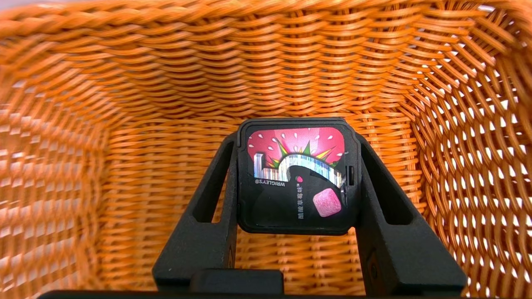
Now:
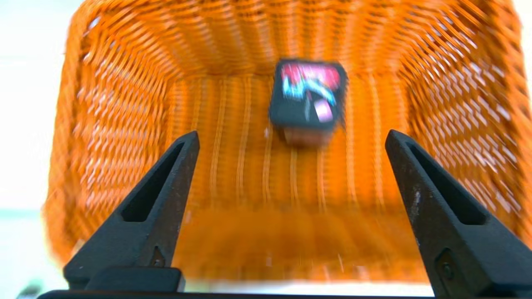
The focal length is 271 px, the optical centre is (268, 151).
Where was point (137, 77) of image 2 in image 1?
[62, 126]
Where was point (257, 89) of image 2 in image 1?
[227, 136]
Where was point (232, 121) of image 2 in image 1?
[197, 178]
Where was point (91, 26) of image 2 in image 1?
out of view
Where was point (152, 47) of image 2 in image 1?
[82, 88]
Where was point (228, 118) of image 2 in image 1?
[191, 174]
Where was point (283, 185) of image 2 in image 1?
[268, 262]
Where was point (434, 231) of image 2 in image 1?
on the gripper
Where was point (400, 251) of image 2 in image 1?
out of view
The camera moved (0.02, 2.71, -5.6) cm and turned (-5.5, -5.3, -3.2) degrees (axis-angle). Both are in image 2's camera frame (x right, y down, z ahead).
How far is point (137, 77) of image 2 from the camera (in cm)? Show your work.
Match in image 1: (62, 126)
Lens distortion: small
Without the rotation = (62, 126) rotated by (5.5, 5.3, 3.2) degrees = (99, 92)
Parallax in x = 99 - 137 = -38 px
Pixels from centre = 99 - 268 = -169 px
Depth = (focal length * move right - pixels from centre * move ahead) / parallax = (271 * 0.02 - (-169) * (-5.6)) / (-38) = (5.42 - 946.4) / (-38) = -940.98 / (-38) = 24.8 cm
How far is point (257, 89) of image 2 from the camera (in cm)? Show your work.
Match in image 1: (227, 136)
Lens distortion: small
Without the rotation = (227, 136) rotated by (5.5, 5.3, 3.2) degrees = (254, 108)
Parallax in y = 108 - 89 = 19 px
Pixels from centre = 108 - 151 = -43 px
Depth = (focal length * move down - pixels from centre * move ahead) / parallax = (271 * 2.71 - (-43) * (-5.6)) / 19 = (734.41 - 240.8) / 19 = 493.61 / 19 = 26.0 cm
